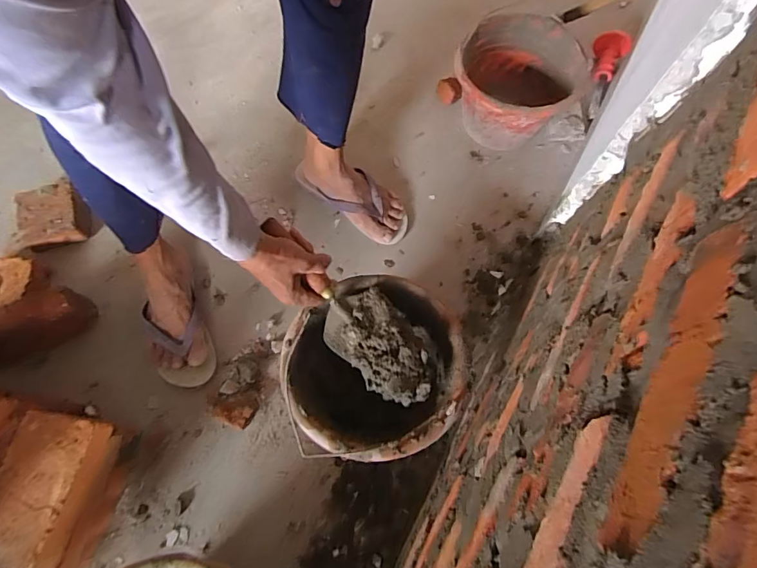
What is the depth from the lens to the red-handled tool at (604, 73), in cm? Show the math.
Edge pixels: (629, 34), (593, 101)
True span across the line of sight ≈ 17.2 cm
Span in the image = √((629 − 593)² + (101 − 34)²) = 76 px
Focal length ≈ 440 px
Distance from the camera = focal length × true span / span in the image = 440 × 17.2 / 76 = 99.6 cm
